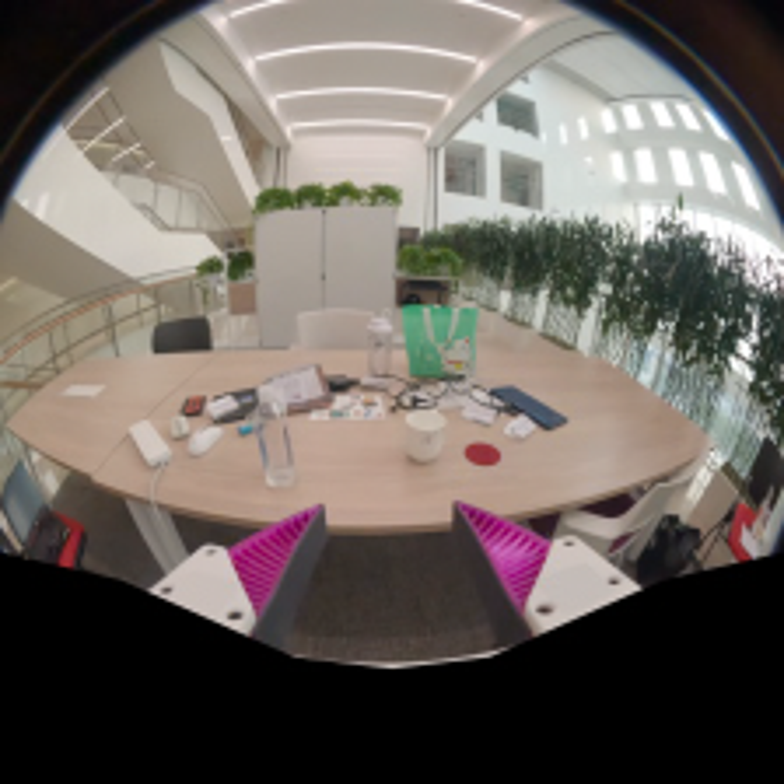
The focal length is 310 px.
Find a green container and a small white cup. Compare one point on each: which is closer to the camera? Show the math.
Green container: pixel (435, 341), depth ≈ 105.4 cm
Small white cup: pixel (425, 439), depth ≈ 63.8 cm
Comparison: 63.8 < 105.4
Answer: small white cup
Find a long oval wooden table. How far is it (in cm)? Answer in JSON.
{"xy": [351, 467], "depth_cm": 64.0}
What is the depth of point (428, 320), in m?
1.032
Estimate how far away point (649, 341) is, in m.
1.942
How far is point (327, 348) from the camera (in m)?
1.461
